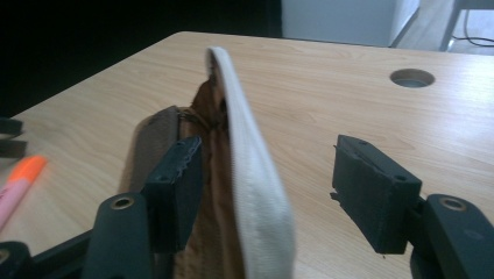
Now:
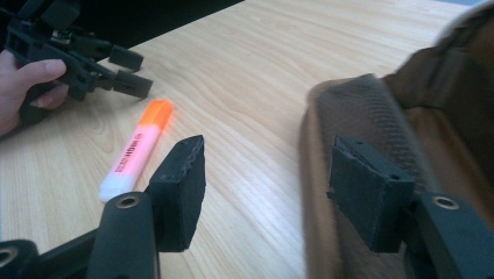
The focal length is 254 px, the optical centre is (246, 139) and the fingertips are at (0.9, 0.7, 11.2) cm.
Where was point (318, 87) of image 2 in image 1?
[143, 121]
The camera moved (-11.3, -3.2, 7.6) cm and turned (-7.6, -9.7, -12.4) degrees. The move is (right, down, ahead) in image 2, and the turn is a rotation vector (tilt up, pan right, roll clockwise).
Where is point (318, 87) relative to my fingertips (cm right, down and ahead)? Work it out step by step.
In image 1: (143, 121)
Lens distortion: small
With the camera's turn undone = (143, 121) rotated by (7.6, 9.7, 12.4) degrees = (198, 72)
Disparity in x = 198 - 318 = -120 px
Pixels from centre = 198 - 246 = -48 px
Depth = (focal length · move right - pixels from centre · move ahead) / disparity = (254 · (-11.3) - (-48) · 7.6) / (-120) = (-2870.2 - (-364.8)) / (-120) = -2505.4 / (-120) = 20.9 cm
Right of the camera = (x - centre x) · depth / focal length = (318 - 246) · 20.9 / 254 = 5.9 cm
Down from the camera = (y - centre y) · depth / focal length = (87 - 139) · 20.9 / 254 = -4.3 cm
Offset = (right, down, depth) - fingertips = (5.9, -4.3, 20.9) - (0.9, 0.7, 11.2) = (5.0, -5.0, 9.7) cm
Would closing now pinch that exact spot? no
